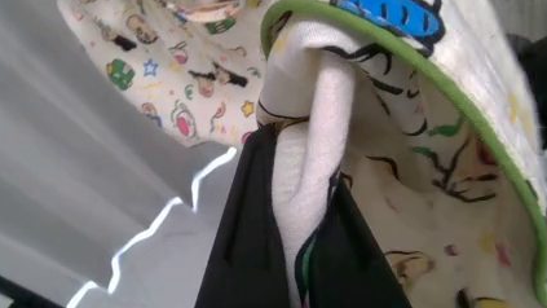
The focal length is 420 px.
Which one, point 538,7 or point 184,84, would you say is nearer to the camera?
point 184,84

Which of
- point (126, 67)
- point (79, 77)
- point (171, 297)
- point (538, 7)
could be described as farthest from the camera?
point (171, 297)

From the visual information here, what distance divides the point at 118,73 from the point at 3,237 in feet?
2.841

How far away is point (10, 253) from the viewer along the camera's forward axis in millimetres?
1221

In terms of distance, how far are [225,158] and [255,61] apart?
3.487 ft

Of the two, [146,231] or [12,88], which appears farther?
[146,231]

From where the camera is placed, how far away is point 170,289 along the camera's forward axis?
4.538 ft

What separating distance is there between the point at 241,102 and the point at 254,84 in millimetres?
39

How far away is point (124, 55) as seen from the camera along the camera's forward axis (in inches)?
24.35

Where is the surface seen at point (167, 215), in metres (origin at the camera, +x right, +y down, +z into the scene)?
(-0.401, 0.233, 1.564)

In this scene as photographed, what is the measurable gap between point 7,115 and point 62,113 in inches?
5.62

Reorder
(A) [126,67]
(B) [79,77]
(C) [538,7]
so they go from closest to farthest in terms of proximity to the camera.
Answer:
(A) [126,67] < (C) [538,7] < (B) [79,77]

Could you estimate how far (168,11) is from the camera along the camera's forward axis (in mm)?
516

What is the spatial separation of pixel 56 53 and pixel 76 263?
0.732 meters

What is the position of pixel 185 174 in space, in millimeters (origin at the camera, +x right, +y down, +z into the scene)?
(-334, 77, 1574)

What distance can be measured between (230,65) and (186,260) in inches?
39.07

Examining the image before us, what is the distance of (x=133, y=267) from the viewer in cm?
147.9

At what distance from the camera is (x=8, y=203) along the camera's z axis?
45.69 inches

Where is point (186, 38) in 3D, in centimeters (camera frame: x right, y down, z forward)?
(-11.7, -15.6, 55.8)

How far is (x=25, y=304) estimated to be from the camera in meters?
0.567

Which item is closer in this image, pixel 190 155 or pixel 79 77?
pixel 79 77

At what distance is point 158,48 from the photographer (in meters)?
0.589

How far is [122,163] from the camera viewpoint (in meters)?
1.362
